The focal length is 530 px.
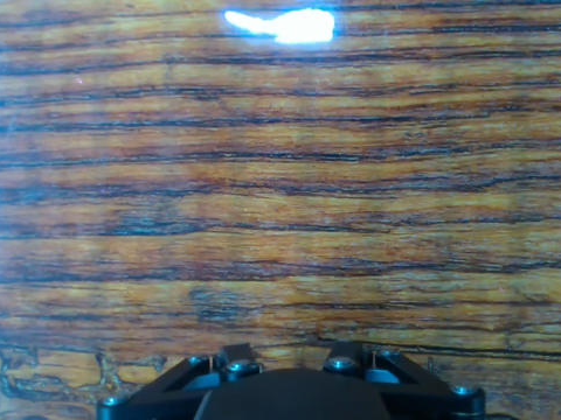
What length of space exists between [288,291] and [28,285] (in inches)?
5.93

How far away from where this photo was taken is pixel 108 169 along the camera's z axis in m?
0.309

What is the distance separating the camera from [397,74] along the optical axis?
29.6cm

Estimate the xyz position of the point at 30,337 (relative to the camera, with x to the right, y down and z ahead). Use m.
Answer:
(-0.144, 0.074, 0.314)

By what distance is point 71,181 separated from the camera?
31.1cm

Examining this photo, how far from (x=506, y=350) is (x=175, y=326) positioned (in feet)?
0.614

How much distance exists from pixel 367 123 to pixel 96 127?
0.156 meters

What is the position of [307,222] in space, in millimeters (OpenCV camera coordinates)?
(16, 7, 301)

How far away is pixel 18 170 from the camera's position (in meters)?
0.313

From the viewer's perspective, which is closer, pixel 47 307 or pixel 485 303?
pixel 485 303

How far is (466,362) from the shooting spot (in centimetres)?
29.3

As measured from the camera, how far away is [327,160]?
11.81 inches

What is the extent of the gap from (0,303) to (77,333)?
48mm

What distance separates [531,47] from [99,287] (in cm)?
28.0

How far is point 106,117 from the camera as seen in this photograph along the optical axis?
309mm

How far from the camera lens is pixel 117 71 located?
1.011 feet

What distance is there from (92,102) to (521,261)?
26.0 cm

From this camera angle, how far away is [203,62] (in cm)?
30.4

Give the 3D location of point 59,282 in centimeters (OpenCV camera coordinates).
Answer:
(-12.8, 4.2, 31.2)
